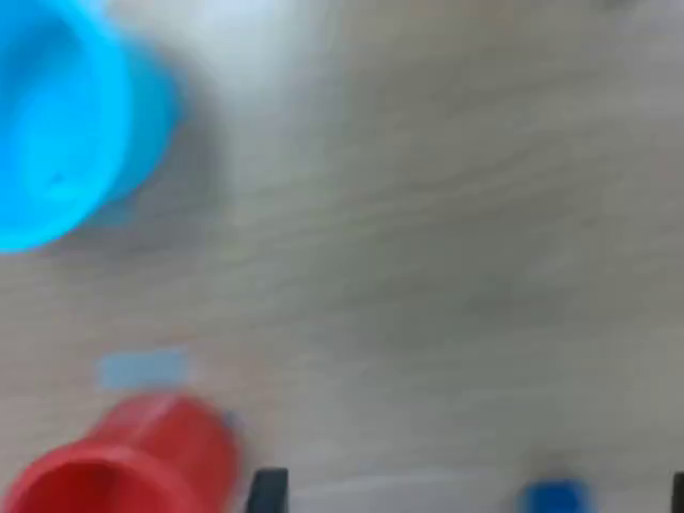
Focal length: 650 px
1. Find the real distance, not the image one, between the spot at column 36, row 431 and the spot at column 106, row 270.
A. 9.9 cm
B. 15.5 cm
A
2. Tell me by how much the spot at column 424, row 90 is farther from the camera than the spot at column 135, row 117.
A. 3.0 cm
B. 0.9 cm
C. 5.5 cm
D. 1.7 cm
C
3. Less than 68 cm from the camera: is that where the spot at column 292, row 64 is?
A. Yes
B. No
A
4. Estimate the distance from the camera to the spot at column 526, row 175.
A. 63.6 cm
B. 29.9 cm
C. 135.5 cm
D. 14.0 cm
B
5. Report the depth value at the spot at column 36, row 431.
A. 11.1 cm
B. 34.9 cm
C. 19.7 cm
D. 6.2 cm
B
